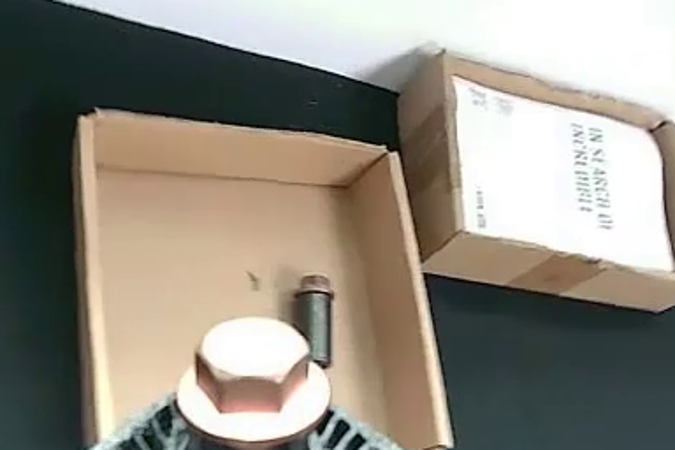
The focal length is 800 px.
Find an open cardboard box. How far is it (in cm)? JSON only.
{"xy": [150, 262], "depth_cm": 43.8}
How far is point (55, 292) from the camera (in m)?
0.41
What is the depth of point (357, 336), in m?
0.48
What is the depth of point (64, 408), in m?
0.39
